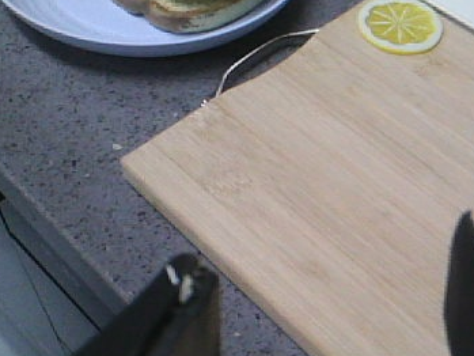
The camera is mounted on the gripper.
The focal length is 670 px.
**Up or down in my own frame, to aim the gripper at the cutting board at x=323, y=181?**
down

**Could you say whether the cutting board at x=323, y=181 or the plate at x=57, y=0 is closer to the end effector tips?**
cutting board

